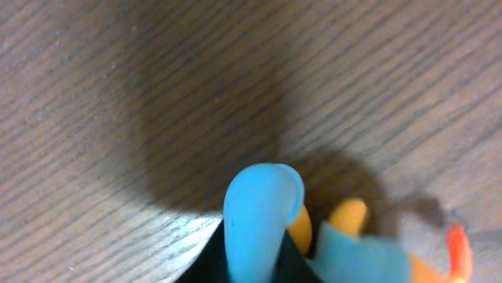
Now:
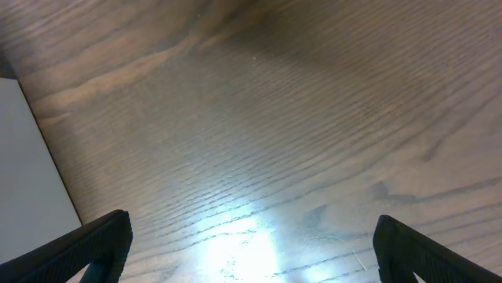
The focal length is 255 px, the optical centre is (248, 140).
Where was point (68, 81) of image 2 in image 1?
out of view
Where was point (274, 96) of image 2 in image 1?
[193, 48]
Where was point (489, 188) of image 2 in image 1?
out of view
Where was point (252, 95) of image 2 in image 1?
[137, 54]
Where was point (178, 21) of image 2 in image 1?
out of view
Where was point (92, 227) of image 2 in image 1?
on the gripper
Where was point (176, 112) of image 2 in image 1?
out of view
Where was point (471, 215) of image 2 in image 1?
out of view
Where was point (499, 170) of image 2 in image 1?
out of view
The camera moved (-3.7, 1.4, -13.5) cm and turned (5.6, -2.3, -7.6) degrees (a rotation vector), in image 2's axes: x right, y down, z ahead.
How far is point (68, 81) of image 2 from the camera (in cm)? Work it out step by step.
In image 1: out of view, so can't triangulate
Depth ≈ 24.0 cm
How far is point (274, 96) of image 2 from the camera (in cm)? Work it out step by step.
In image 1: (193, 48)
Lens distortion: small
Corrected for the turn = (193, 48) rotated by (-5.6, 2.3, 7.6) degrees = (216, 70)
Parallax in x = 216 - 274 = -58 px
Pixels from centre = 216 - 248 = -32 px
Depth = (focal length × move right - pixels from centre × move ahead) / parallax = (255 × (-3.7) - (-32) × (-13.5)) / (-58) = (-943.5 - 432) / (-58) = -1375.5 / (-58) = 23.7 cm
